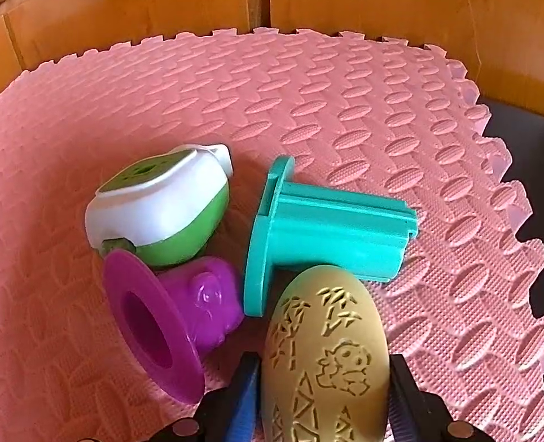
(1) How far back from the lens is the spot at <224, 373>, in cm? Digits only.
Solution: 12.2
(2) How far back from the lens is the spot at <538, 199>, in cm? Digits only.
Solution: 17.5
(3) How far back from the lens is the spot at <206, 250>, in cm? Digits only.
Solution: 15.9
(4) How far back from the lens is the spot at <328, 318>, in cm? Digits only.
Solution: 10.3
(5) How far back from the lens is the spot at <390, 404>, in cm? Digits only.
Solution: 9.2
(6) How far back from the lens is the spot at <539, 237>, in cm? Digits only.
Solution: 15.4
